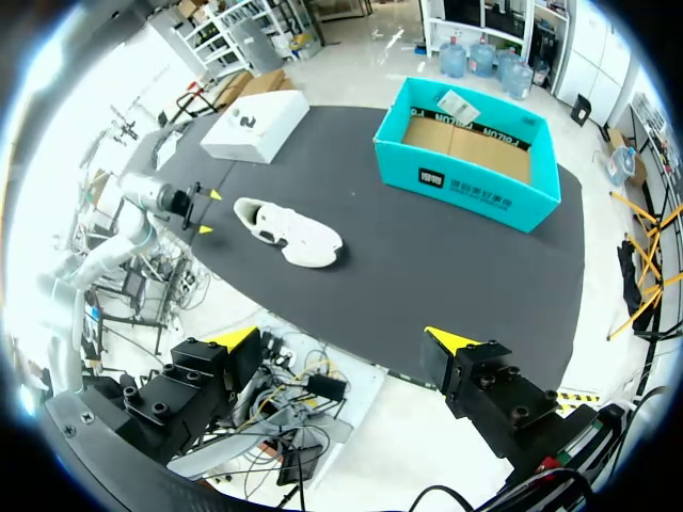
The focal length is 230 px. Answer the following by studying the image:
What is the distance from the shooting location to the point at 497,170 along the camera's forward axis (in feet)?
1.557

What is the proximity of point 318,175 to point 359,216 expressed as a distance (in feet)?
0.604

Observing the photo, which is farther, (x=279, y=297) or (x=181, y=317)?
(x=181, y=317)

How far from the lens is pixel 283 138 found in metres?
0.694

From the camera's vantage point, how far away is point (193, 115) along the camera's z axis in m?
1.836

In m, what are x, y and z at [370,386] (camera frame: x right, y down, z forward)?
(0.140, 0.684, 0.995)

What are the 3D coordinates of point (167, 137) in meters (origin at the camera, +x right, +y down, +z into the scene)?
(-1.311, -0.854, 1.135)

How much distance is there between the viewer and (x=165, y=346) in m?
1.509

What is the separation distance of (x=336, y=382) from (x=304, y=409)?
24.2 cm

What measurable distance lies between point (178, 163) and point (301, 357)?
1.274 meters

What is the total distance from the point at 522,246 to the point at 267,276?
642 mm

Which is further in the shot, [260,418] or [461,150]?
[260,418]

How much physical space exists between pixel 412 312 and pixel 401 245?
0.485ft

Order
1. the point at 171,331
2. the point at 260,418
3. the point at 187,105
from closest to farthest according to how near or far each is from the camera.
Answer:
1. the point at 260,418
2. the point at 171,331
3. the point at 187,105

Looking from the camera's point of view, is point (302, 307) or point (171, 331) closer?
point (302, 307)

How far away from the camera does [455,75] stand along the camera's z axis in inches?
63.40

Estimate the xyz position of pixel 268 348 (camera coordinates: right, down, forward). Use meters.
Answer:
(-0.416, 0.538, 1.132)

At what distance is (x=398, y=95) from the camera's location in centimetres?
45.1

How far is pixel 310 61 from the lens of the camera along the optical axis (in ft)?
8.014

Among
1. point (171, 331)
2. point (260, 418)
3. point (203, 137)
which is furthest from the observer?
point (171, 331)

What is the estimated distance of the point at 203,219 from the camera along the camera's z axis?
27.88 inches

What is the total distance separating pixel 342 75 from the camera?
6.796 ft

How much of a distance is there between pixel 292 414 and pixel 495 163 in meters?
1.407
